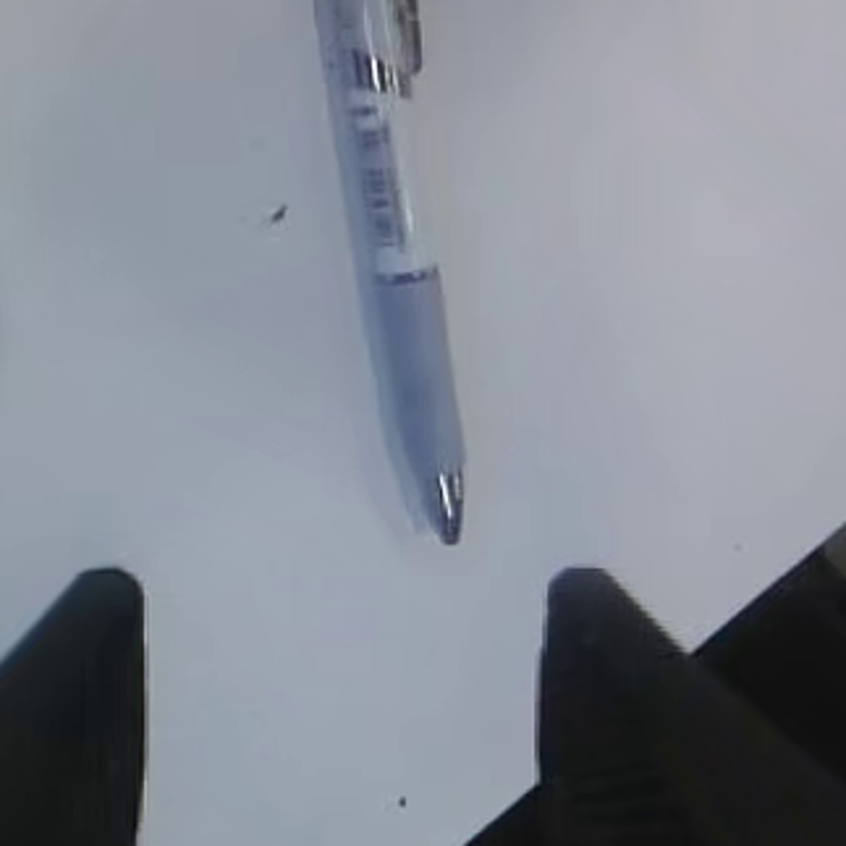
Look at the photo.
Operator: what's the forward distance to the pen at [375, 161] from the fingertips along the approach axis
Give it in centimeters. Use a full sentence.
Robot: Along the gripper's pointing direction, the pen at [375, 161] lies ahead of the fingertips by 11.9 cm.
